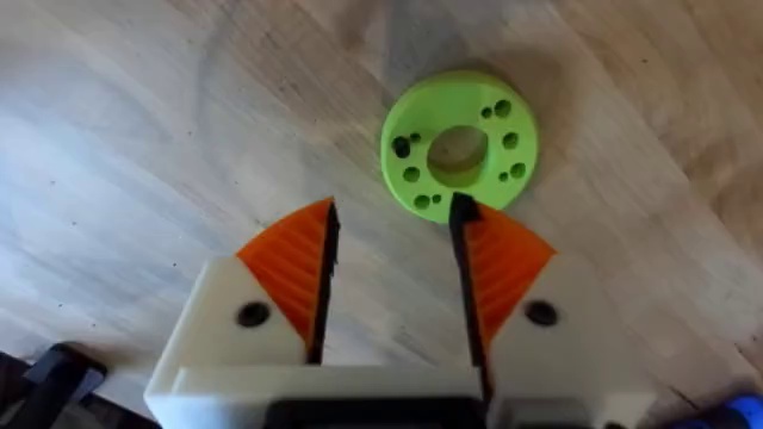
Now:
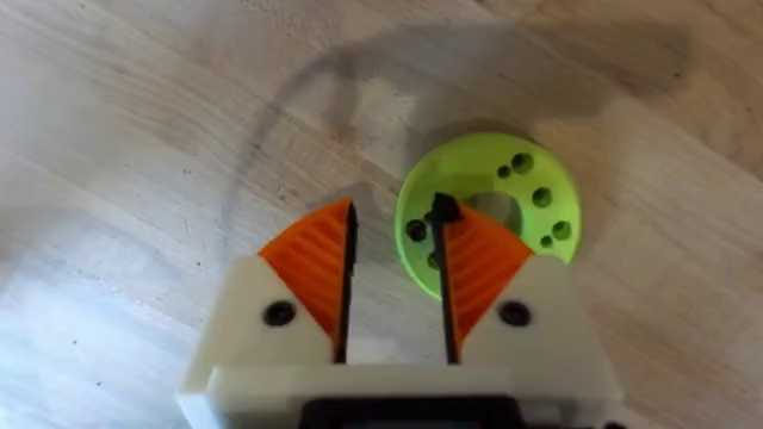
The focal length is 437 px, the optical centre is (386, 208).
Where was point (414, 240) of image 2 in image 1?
[398, 156]
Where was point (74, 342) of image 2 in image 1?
[53, 182]
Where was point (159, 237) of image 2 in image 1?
[154, 101]
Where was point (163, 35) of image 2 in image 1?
out of view
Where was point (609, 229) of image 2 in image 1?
[552, 175]
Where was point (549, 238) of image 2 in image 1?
[506, 174]
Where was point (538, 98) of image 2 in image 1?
[530, 51]
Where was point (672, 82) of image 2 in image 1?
[639, 65]
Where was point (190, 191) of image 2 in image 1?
[192, 62]
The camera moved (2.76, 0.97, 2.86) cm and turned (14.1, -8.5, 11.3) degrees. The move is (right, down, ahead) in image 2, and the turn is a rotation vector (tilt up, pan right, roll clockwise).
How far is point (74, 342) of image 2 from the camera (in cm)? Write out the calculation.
Same point in image 1: (53, 182)
Lens distortion: small
With the camera's turn undone = (53, 182) rotated by (-14.1, 8.5, -11.3) degrees = (148, 344)
Parallax in x = 148 - 74 = 74 px
Pixels from centre = 148 - 386 = -238 px
Depth = (focal length * move right - pixels from centre * move ahead) / parallax = (437 * 2.76 - (-238) * 2.86) / 74 = (1206.12 - (-680.68)) / 74 = 1886.8 / 74 = 25.5 cm
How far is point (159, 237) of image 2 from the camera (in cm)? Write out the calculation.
Same point in image 1: (154, 101)
Lens distortion: small
With the camera's turn undone = (154, 101) rotated by (-14.1, 8.5, -11.3) degrees = (230, 251)
Parallax in x = 230 - 159 = 71 px
Pixels from centre = 230 - 386 = -156 px
Depth = (focal length * move right - pixels from centre * move ahead) / parallax = (437 * 2.76 - (-156) * 2.86) / 71 = (1206.12 - (-446.16)) / 71 = 1652.28 / 71 = 23.3 cm
